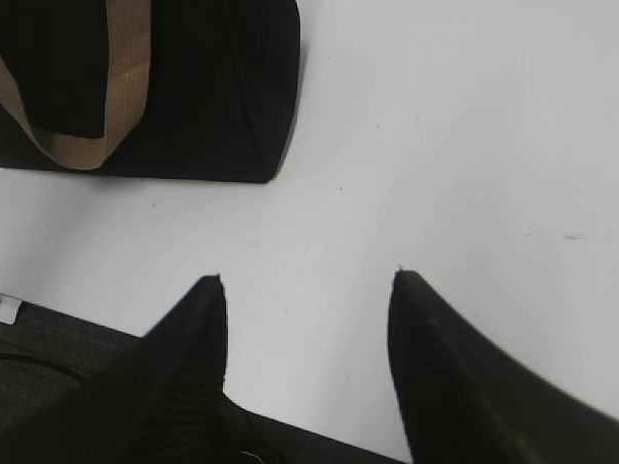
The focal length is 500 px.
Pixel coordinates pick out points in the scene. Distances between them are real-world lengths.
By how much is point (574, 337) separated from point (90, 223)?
383mm

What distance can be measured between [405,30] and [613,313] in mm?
297

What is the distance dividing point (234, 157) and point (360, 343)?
0.551ft

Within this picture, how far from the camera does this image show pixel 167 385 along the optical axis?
0.251ft

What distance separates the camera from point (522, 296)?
0.369 m

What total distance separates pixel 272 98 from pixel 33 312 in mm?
1092

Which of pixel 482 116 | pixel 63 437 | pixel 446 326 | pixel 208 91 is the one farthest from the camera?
pixel 482 116

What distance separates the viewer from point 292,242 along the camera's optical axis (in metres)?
0.399

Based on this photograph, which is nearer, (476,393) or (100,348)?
(476,393)

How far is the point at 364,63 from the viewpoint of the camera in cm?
45.4

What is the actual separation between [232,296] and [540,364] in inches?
8.89

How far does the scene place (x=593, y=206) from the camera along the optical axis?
0.389m

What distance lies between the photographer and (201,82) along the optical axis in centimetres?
32.4

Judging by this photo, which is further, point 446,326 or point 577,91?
point 577,91

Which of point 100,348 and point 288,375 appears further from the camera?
point 100,348

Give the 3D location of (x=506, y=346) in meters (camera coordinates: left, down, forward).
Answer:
(-0.139, 0.081, 0.358)

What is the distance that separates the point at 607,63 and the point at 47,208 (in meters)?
0.499

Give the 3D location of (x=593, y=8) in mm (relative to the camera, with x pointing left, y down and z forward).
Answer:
(-262, -207, 455)

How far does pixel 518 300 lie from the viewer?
1.209 ft

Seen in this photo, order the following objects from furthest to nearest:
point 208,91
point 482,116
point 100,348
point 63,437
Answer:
point 100,348 → point 482,116 → point 208,91 → point 63,437

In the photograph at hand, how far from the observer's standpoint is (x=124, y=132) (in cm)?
35.7

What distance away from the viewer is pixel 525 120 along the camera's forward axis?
42.0 cm

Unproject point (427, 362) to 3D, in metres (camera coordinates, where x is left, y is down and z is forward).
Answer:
(-0.021, 0.024, 0.092)
